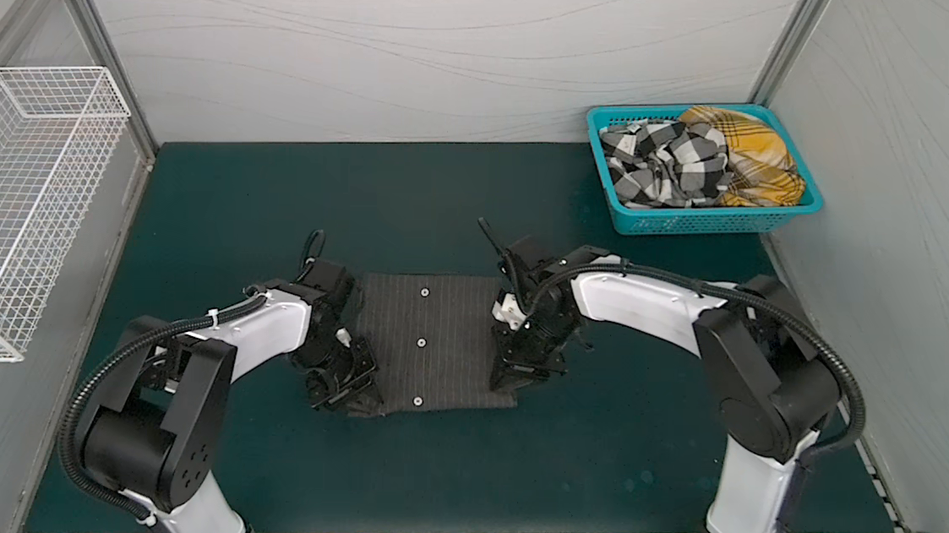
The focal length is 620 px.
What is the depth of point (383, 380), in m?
0.91
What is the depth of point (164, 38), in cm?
107.6
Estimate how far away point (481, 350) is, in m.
0.93
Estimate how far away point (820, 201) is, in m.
1.04
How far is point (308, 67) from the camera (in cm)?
113.1
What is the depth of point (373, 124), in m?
1.23
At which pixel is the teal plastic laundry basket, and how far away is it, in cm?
(744, 220), 105.9 cm
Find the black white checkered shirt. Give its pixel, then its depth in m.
(653, 161), 1.120 m
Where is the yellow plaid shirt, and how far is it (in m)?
(763, 173), 1.055 m
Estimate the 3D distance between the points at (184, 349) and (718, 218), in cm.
88.7
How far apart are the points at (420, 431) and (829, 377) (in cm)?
53.5
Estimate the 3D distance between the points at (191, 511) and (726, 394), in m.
0.47
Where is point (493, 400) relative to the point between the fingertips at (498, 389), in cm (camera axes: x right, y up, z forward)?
-1.0, -0.7, -2.8
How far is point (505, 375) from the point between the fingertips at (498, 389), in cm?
9.3
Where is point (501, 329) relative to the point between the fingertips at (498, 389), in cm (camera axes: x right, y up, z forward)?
-0.2, 9.8, -5.0
